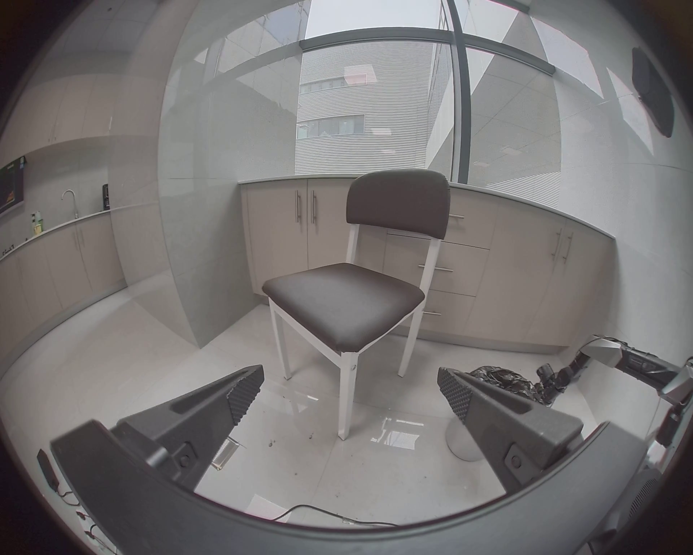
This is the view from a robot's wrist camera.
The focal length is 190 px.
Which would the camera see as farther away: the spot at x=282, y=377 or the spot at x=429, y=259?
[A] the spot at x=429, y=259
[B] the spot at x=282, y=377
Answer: B
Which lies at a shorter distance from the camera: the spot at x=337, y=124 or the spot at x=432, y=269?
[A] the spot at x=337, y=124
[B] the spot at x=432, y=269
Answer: B
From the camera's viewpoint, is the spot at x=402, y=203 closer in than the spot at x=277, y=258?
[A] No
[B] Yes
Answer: B
